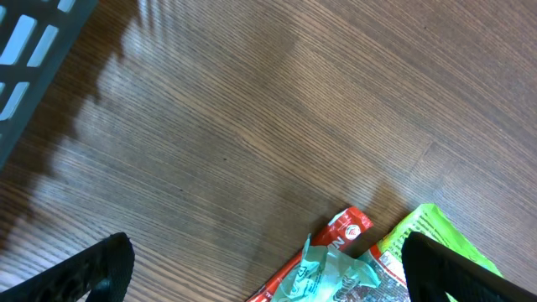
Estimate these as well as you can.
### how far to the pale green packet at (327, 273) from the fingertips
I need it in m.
About 0.144 metres.

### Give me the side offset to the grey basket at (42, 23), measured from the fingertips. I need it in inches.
Left: 4.7 inches.

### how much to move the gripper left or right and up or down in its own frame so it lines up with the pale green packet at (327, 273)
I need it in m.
Right: 0.047 metres, down: 0.110 metres.

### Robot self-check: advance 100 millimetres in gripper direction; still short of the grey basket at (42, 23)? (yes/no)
No.

